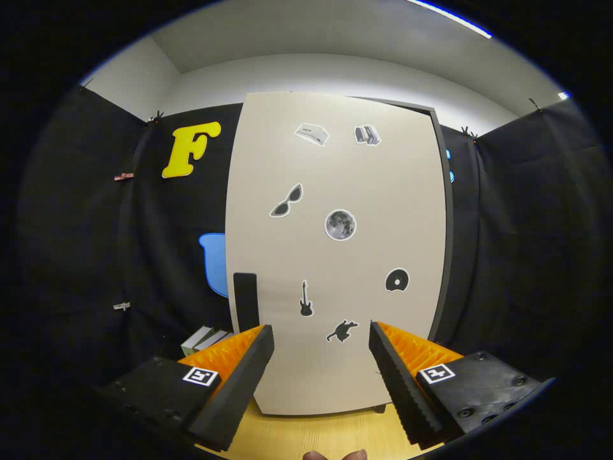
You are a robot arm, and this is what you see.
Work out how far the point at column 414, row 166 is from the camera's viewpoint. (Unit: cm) Around 31.0 cm
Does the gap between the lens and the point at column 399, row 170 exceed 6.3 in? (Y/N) Y
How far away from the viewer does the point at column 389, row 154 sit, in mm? Around 307 mm
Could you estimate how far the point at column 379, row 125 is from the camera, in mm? Around 308 mm
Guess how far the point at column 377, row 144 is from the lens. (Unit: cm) Around 30.7 cm
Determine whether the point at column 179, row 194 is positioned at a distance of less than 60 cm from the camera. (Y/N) N
